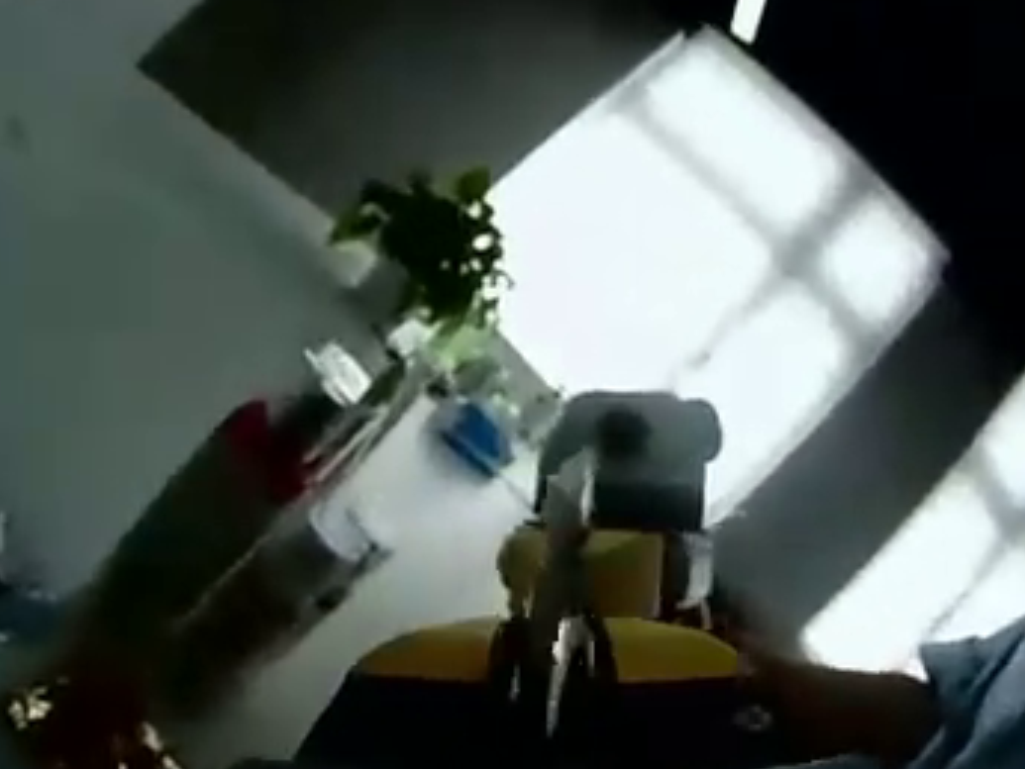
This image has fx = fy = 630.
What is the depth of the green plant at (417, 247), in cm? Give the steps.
True span ≈ 30.0 cm
Opposite edges: (406, 184), (431, 322)
Span in pixels = √((431 - 406)² + (322 - 184)²) = 140 px
Distance = focal length · true span / span in pixels = 630 · 30.0 / 140 = 135.0 cm
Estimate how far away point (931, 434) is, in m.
2.419
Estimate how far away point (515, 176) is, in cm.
274.7
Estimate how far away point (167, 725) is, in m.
0.185
